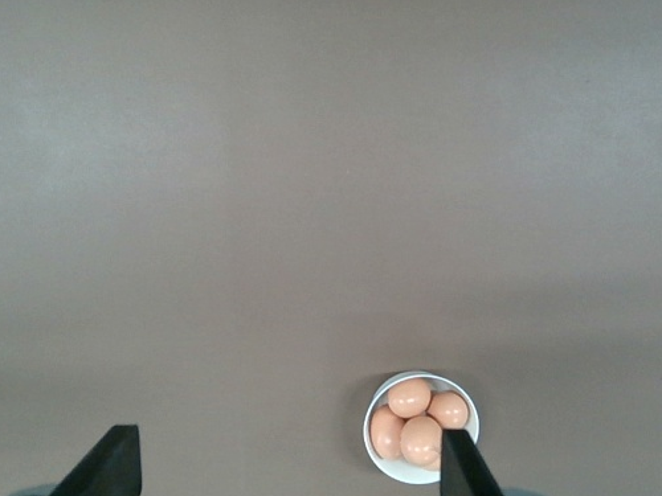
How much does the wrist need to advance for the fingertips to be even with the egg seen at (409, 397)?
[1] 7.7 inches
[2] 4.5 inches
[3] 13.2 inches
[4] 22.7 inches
[3] 13.2 inches

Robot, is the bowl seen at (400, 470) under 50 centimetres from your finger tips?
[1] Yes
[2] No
[1] Yes

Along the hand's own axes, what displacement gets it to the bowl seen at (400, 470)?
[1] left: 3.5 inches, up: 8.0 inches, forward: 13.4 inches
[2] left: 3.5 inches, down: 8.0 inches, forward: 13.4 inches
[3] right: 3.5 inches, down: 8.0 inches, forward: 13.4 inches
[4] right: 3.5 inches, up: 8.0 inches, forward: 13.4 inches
[3] right: 3.5 inches, down: 8.0 inches, forward: 13.4 inches

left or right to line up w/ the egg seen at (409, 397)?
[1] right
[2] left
[1] right

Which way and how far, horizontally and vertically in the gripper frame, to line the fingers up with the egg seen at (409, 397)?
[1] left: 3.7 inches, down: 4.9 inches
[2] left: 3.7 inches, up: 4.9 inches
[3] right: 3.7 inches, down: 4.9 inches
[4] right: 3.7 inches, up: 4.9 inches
[3] right: 3.7 inches, down: 4.9 inches

